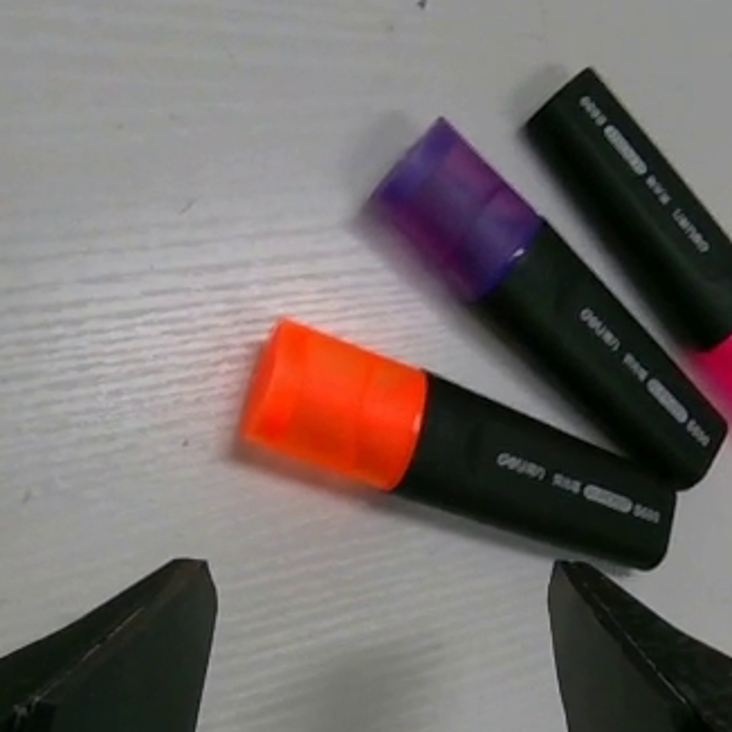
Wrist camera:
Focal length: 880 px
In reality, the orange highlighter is 2.5 centimeters wide.
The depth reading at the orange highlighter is 17.1 centimeters.
